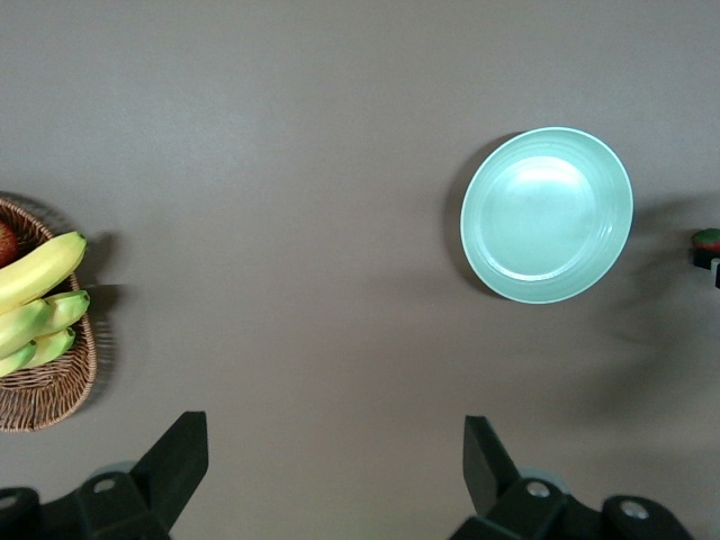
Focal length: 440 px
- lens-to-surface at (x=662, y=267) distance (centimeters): 53.5
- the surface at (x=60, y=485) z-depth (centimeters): 56.5
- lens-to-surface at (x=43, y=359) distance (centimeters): 46.5
